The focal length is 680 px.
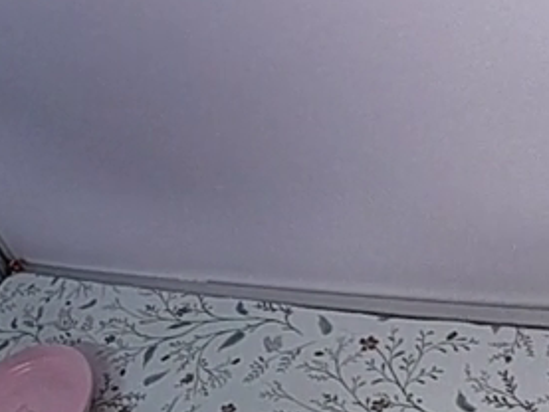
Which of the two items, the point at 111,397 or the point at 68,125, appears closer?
the point at 111,397

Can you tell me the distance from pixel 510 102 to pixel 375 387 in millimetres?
267

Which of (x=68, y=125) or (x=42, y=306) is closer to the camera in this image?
(x=68, y=125)

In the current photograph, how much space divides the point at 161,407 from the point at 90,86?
1.109 ft

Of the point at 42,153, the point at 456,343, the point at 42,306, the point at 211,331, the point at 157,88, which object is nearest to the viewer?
the point at 456,343

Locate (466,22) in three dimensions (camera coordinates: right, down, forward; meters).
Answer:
(0.140, -0.128, 0.459)

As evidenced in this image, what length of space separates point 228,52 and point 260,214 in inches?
7.30

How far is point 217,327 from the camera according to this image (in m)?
0.717

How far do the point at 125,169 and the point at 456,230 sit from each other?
367 millimetres

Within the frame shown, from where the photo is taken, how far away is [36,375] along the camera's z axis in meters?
0.733

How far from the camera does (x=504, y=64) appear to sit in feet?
1.532

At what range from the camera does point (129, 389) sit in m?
0.683

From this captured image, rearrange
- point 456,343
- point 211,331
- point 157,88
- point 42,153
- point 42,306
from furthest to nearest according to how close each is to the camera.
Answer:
point 42,306 > point 42,153 > point 211,331 > point 157,88 > point 456,343

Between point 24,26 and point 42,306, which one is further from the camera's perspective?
point 42,306

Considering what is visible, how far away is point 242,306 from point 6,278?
43.5cm

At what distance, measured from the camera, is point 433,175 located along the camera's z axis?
0.558 meters

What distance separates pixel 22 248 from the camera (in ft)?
3.259

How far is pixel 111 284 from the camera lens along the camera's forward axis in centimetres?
85.9

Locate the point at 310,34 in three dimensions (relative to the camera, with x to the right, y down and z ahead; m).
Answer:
(0.031, -0.135, 0.525)

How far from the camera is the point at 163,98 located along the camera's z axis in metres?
0.641

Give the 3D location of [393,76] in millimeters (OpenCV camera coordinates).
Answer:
(94, -100, 516)

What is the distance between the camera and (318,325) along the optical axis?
2.190 ft

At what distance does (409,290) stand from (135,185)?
324mm
